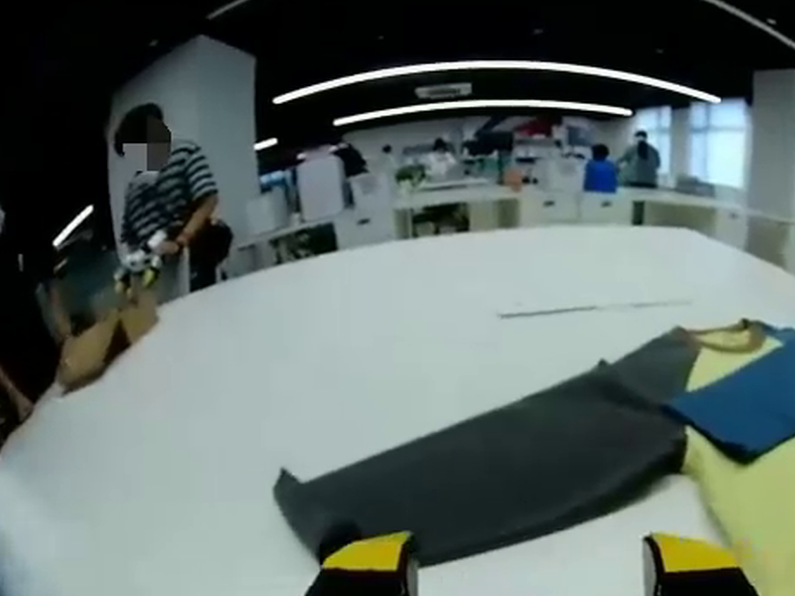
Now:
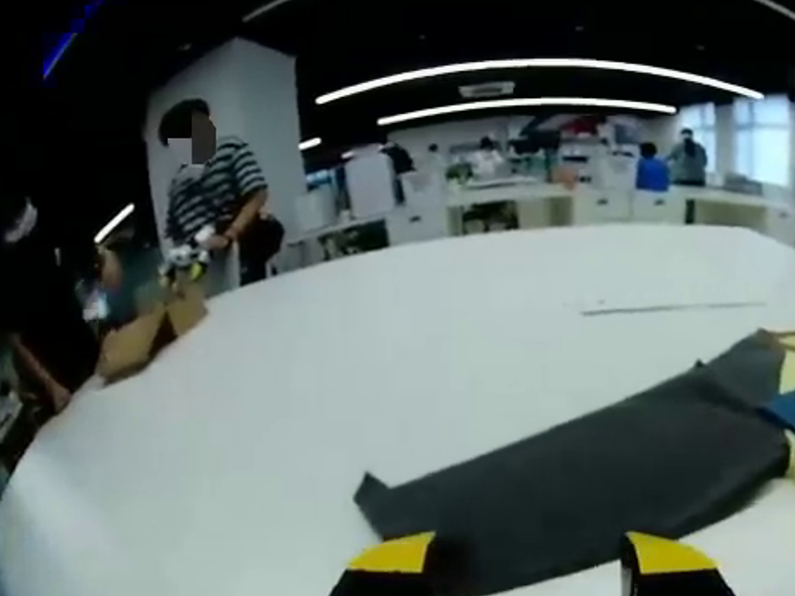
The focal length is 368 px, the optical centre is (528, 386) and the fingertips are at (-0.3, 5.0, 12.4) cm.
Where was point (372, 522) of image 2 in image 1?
[287, 515]
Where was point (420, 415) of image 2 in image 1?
[338, 415]
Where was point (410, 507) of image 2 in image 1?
[320, 500]
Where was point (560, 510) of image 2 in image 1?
[447, 504]
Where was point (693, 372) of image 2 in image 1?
[596, 371]
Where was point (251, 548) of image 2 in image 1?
[189, 544]
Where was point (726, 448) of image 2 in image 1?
[627, 445]
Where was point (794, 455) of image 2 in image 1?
[690, 451]
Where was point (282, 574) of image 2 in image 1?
[219, 573]
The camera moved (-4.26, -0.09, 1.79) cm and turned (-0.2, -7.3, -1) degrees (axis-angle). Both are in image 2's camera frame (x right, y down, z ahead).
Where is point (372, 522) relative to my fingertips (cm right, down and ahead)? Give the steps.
In image 1: (287, 515)
Lens distortion: too large to triangulate
Depth ≈ 20.3 cm
Right of the camera ≈ -9.7 cm
Down from the camera ≈ 8.5 cm
From the fingertips = (right, down, depth) - fingertips = (-9.7, 8.5, 20.3) - (-0.3, 5.0, 12.4) = (-9.4, 3.5, 7.9) cm
Is that point where the fingertips would close? no
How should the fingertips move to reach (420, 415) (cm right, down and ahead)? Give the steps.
In image 1: (338, 415)
Lens distortion: too large to triangulate
Depth ≈ 30.8 cm
Right of the camera ≈ -9.3 cm
Down from the camera ≈ 2.5 cm
From the fingertips = (right, down, depth) - fingertips = (-9.3, 2.5, 30.8) - (-0.3, 5.0, 12.4) = (-9.0, -2.5, 18.4) cm
Is that point where the fingertips would close? no
